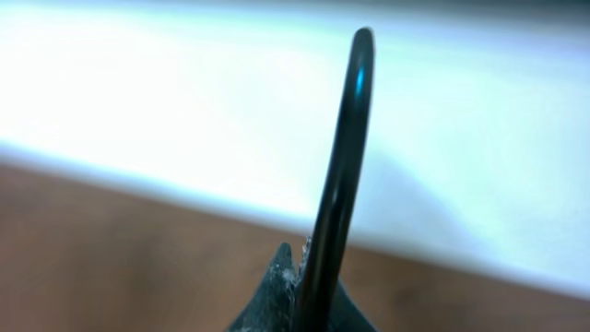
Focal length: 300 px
Q1. Camera distance of point 294,122?
A1. approx. 418 millimeters

Q2. distance from camera to point 72,29?
A2. approx. 428 millimeters

Q3. Report the depth value at point 514,312.
A3. approx. 458 millimeters

Q4. State how much farther from the camera point 40,73 is than point 394,96.
A4. approx. 160 millimeters

Q5. What depth does the camera see point 553,182 at?
A5. approx. 361 millimeters

Q6. How far away does point 239,64 sit from the point where this was shot?
A6. approx. 384 millimeters

Q7. Measure point 72,29 to point 553,182, straight line.
A7. approx. 676 millimeters

